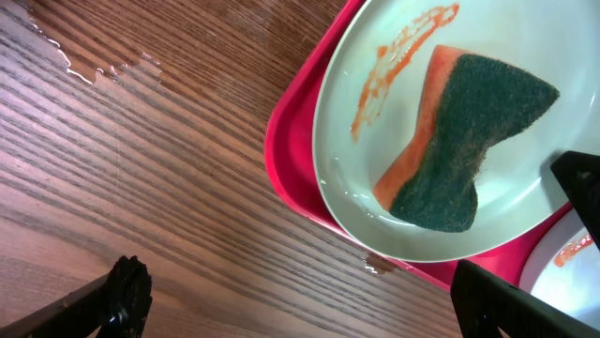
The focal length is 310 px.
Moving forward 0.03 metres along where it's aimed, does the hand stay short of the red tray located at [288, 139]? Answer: yes
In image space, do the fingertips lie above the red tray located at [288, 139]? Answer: no
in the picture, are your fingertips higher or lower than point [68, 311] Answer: higher
